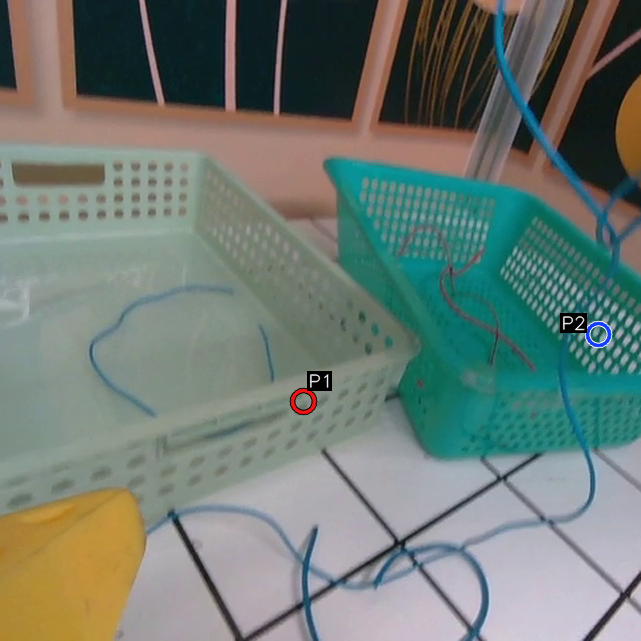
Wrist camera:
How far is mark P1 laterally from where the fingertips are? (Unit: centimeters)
That's 5.1 centimeters left.
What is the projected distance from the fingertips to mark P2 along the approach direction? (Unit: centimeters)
37.2 centimeters from the fingertips.
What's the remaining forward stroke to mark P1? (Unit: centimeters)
17.0 centimeters in the pointing direction.
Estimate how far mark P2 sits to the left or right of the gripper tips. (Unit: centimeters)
18.8 centimeters right or so.
